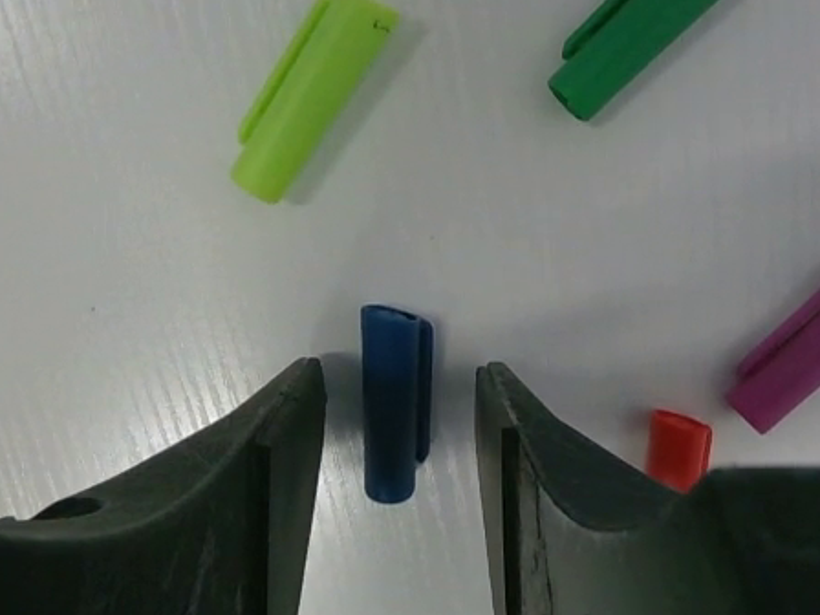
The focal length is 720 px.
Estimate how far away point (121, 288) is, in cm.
14.4
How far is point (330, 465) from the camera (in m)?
0.16
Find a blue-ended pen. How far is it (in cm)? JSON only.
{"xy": [396, 337], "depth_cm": 14.2}
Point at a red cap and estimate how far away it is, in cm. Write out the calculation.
Location: (679, 440)
Opposite edges: (649, 448), (709, 454)
Size in the image = √((709 − 649)² + (454 − 448)²) = 60 px
Real size ≈ 1.3 cm
Distance from the camera = focal length × real size / size in the image = 720 × 1.3 / 60 = 15.6 cm
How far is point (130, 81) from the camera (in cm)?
13.5
